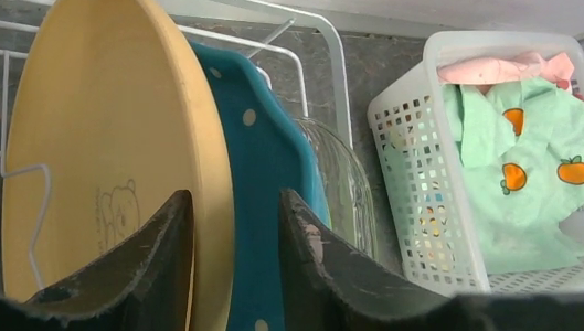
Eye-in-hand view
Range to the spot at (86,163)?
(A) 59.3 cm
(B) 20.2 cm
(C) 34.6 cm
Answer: (B) 20.2 cm
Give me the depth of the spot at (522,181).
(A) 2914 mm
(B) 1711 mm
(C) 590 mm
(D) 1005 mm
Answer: (C) 590 mm
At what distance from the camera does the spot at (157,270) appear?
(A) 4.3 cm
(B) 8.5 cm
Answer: (B) 8.5 cm
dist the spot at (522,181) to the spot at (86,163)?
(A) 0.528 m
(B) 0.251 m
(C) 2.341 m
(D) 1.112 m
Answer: (A) 0.528 m
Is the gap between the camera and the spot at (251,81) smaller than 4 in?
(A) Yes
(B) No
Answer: (B) No
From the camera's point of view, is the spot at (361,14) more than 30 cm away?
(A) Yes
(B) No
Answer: (A) Yes
